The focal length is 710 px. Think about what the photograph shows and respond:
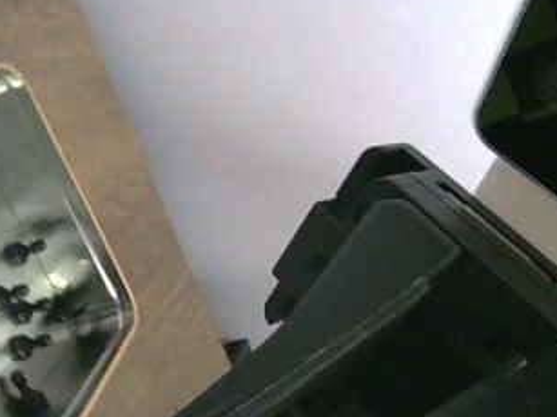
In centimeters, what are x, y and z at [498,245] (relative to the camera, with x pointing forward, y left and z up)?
(15.9, -4.6, -0.8)

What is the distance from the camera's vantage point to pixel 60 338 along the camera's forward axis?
0.432m

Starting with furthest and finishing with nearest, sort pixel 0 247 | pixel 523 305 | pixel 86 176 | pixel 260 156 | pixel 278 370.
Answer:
pixel 260 156 > pixel 86 176 > pixel 0 247 > pixel 523 305 > pixel 278 370

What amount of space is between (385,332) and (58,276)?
1.131ft

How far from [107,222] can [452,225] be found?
0.445m

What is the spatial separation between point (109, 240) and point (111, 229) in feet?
0.043

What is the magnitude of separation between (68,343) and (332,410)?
0.970ft

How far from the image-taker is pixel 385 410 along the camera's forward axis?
172mm

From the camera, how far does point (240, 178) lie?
72.9cm

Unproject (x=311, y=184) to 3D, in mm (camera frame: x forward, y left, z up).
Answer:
(723, -31, 24)

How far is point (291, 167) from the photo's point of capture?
0.720m

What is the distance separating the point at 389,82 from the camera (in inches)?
27.02

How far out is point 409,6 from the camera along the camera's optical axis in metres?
0.666

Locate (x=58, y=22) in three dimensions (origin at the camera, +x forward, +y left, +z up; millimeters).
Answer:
(596, 189, 161)

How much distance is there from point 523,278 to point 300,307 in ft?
0.161

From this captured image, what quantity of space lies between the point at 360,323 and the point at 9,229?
0.355m

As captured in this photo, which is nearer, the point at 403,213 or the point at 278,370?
the point at 278,370

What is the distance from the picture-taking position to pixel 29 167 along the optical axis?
0.433 meters

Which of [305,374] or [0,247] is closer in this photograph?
[305,374]

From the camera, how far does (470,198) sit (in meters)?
0.175

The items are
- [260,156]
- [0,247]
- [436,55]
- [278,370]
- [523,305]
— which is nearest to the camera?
[278,370]

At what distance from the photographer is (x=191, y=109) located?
2.344 ft
